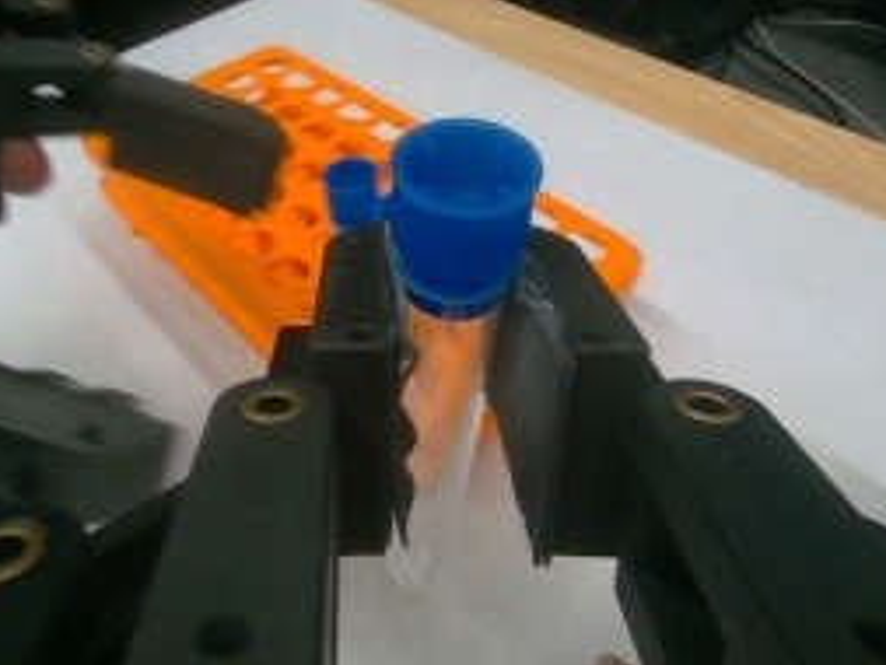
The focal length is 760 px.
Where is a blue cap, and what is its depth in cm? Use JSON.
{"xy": [467, 166], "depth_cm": 7.5}
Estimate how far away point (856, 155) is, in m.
0.427
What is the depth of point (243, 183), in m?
0.172
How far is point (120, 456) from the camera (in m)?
0.117
